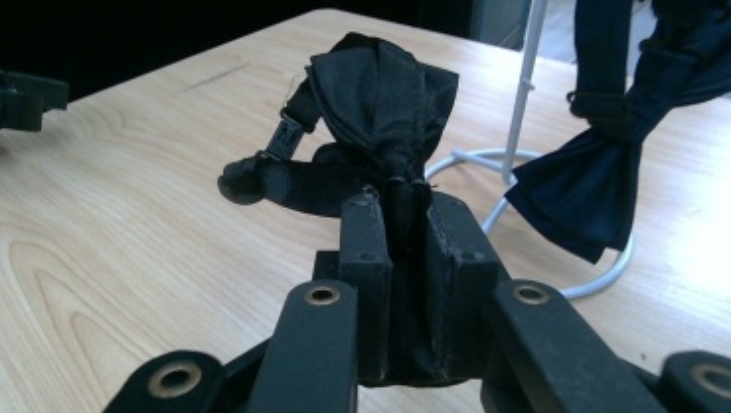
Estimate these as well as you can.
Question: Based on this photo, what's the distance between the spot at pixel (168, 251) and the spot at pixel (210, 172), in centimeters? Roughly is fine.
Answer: About 8 centimeters, straight-line.

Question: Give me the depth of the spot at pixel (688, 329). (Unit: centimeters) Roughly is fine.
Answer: I'd say 21 centimeters.

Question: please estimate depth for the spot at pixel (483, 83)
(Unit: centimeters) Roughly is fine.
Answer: It's 41 centimeters away.

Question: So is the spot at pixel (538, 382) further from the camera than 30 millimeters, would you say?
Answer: Yes.

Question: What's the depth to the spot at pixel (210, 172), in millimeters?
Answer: Looks like 321 millimeters.

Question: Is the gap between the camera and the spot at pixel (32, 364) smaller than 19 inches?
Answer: Yes.

